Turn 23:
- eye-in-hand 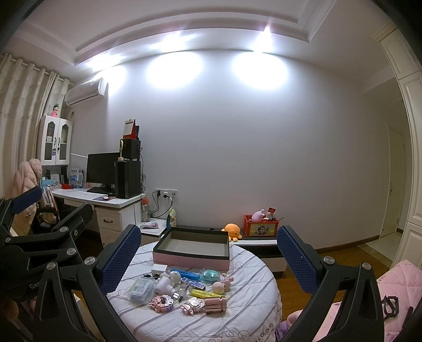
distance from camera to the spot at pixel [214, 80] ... 1.57 m
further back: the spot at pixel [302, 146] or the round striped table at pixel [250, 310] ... the spot at pixel [302, 146]
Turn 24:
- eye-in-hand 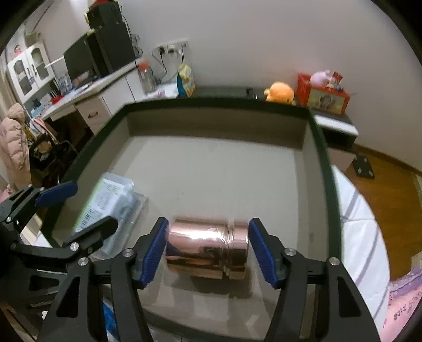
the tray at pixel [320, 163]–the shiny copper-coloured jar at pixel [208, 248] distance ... 0.12 m
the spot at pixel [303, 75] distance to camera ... 0.75 m
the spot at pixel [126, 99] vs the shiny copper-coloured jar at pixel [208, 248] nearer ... the shiny copper-coloured jar at pixel [208, 248]
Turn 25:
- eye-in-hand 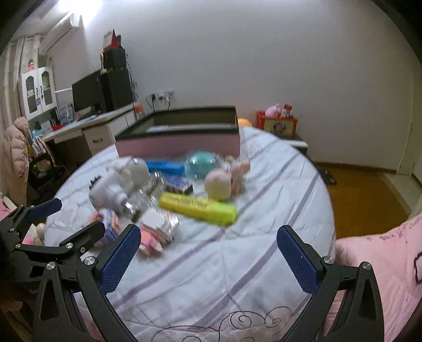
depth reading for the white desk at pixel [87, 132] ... 0.98 m
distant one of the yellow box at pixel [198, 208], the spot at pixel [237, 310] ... the yellow box at pixel [198, 208]
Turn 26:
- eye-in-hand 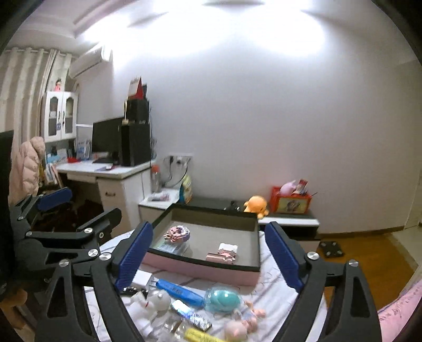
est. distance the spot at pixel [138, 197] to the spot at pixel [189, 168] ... 0.53 m
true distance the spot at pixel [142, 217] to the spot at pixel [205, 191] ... 0.60 m
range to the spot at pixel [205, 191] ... 1.51 m
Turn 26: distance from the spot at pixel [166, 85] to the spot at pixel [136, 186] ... 0.97 m
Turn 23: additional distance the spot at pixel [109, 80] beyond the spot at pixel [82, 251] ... 0.27 m
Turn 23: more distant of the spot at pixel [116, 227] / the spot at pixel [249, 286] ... the spot at pixel [116, 227]
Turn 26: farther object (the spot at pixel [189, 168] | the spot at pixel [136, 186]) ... the spot at pixel [189, 168]
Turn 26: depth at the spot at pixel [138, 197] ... 1.25 m
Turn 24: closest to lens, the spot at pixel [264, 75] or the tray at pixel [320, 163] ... the tray at pixel [320, 163]
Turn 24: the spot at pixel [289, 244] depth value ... 0.12 m
